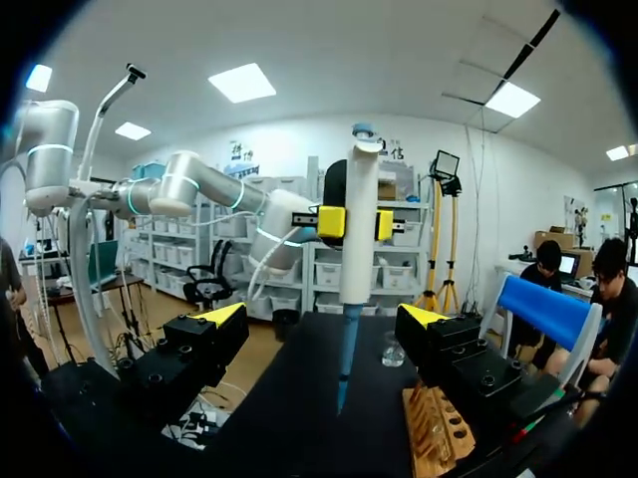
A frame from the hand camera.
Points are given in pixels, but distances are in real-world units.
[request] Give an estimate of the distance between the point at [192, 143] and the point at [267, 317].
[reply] Around 10.0 ft.
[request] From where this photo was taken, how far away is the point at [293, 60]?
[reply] Around 4.8 ft.
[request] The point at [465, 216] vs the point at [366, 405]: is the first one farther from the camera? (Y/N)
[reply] Y.
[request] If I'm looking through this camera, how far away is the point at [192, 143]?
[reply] Around 9.5 ft.
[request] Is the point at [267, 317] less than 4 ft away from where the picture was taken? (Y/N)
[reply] N.
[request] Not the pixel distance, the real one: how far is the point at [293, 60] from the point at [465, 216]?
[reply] Around 8.5 ft.
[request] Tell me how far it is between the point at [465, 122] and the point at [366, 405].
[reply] Around 10.6 ft.
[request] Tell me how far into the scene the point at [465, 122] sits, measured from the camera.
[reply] Around 7.0 ft.
